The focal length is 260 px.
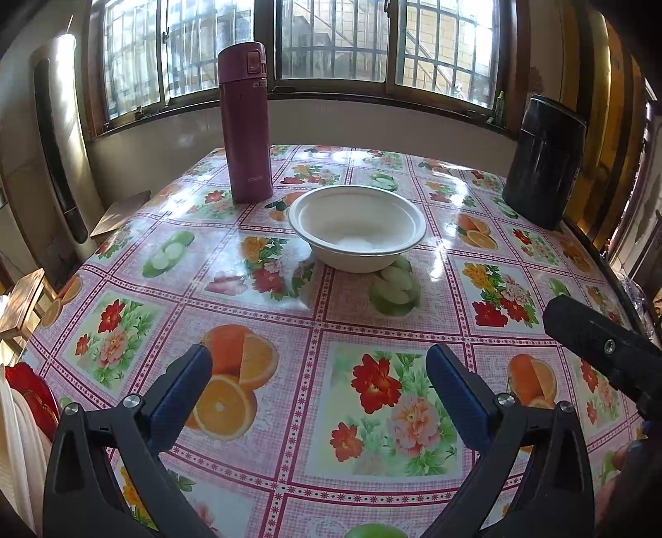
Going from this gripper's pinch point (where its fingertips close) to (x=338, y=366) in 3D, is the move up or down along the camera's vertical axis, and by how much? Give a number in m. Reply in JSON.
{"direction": "down", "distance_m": 0.031}

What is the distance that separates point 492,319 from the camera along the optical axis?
0.192 meters

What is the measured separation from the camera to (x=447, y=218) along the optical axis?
328mm

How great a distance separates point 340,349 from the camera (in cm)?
17.8

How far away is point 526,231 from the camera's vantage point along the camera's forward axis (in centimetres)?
32.3

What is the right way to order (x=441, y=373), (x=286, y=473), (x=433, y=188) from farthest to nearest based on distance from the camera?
(x=433, y=188) > (x=286, y=473) > (x=441, y=373)

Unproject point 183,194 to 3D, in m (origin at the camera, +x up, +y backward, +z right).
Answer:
(0.127, -0.364, -0.221)

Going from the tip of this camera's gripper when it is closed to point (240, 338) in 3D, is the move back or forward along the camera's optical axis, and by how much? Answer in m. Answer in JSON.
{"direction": "forward", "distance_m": 0.053}

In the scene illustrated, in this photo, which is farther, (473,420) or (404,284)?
(404,284)

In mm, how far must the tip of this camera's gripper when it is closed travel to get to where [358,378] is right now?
56

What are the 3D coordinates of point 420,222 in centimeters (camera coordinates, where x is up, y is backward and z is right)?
(4.6, -22.3, 9.6)

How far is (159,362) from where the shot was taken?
16.2 cm

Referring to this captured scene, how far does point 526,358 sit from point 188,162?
1572 mm

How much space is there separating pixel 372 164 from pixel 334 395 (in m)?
0.441

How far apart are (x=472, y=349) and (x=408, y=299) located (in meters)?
0.072

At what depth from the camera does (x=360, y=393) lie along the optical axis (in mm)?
153

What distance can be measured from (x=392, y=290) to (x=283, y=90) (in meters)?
1.211

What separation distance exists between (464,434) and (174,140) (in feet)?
5.199

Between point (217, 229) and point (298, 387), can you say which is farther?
point (217, 229)

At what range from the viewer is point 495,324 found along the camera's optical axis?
7.38 inches

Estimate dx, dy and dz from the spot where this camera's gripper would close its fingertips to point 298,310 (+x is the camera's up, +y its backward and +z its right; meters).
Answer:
(0.004, -0.074, -0.016)

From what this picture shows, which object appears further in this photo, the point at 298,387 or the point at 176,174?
the point at 176,174

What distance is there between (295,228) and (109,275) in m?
0.226

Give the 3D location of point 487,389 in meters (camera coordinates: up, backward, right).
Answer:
(-0.041, -0.068, 0.060)

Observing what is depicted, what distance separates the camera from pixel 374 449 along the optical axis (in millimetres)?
124

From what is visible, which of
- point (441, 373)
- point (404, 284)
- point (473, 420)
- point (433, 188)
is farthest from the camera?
point (433, 188)

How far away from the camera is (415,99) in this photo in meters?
0.978
